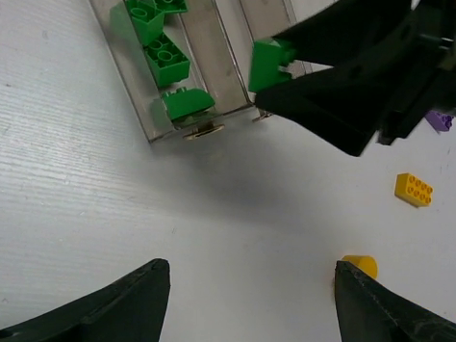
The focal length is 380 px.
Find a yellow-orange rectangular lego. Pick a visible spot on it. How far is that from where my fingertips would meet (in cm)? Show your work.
Where the fingertips would meet: at (250, 268), depth ≈ 14.9 cm
Yellow-orange rectangular lego: at (413, 191), depth ≈ 55.5 cm
Ahead = object depth − fingertip depth = 55.5 − 14.9 = 40.6 cm
Right of the fingertips ≈ 22.5 cm
Down from the fingertips ≈ -6.8 cm
Distance = √(ahead² + right² + down²) = √(40.6² + 22.5² + (-6.8)²) = 46.9 cm
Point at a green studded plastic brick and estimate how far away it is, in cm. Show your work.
Location: (169, 65)
Edges: (158, 37), (176, 81)
Size in pixels = √((176 − 158)² + (81 − 37)²) = 48 px
Physical size ≈ 4.4 cm
Distance from the camera = focal length × physical size / size in pixels = 380 × 4.4 / 48 = 34.8 cm
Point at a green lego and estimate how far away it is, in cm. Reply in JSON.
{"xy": [272, 54], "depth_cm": 24.1}
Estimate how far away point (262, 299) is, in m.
0.418
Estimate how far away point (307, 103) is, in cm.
24.0
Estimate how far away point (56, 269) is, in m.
0.300
